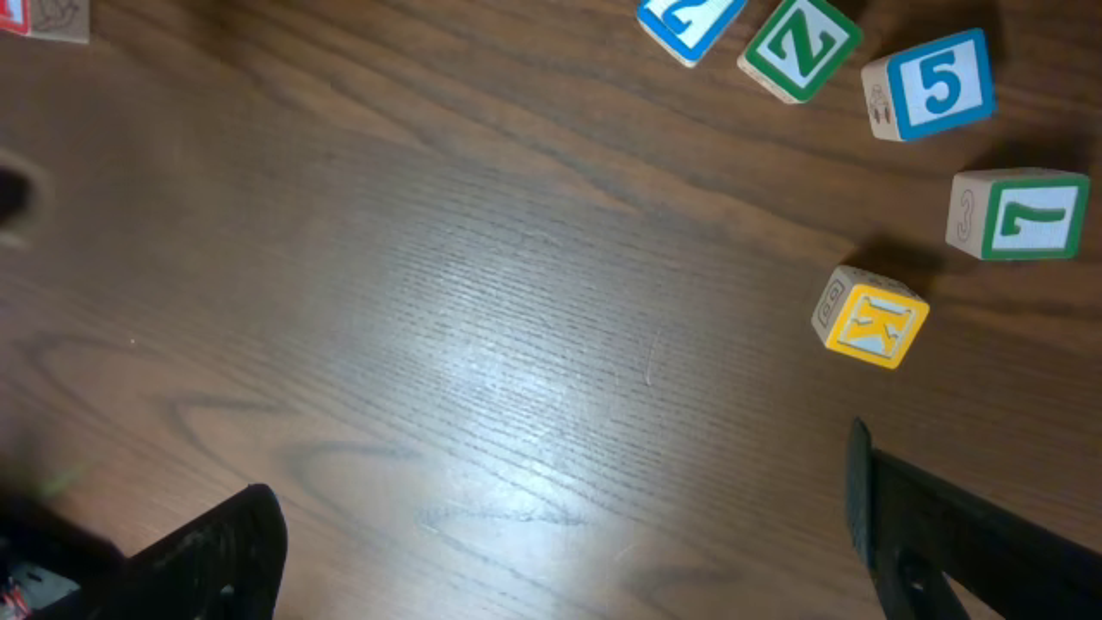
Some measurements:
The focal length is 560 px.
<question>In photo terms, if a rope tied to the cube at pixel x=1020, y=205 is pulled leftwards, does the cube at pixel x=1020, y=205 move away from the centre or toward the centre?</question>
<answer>toward the centre</answer>
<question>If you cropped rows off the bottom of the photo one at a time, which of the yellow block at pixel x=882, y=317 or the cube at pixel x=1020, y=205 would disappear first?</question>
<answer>the yellow block</answer>
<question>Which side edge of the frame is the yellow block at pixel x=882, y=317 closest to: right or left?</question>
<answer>right</answer>
